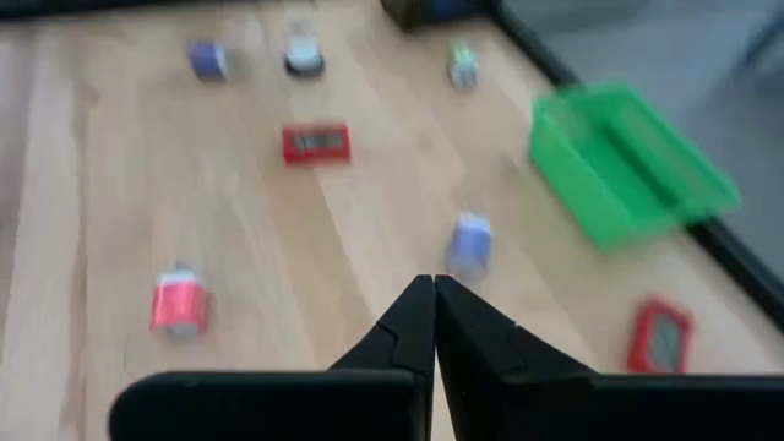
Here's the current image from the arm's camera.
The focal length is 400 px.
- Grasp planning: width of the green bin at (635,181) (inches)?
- 4.7 inches
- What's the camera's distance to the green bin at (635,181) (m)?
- 0.388 meters
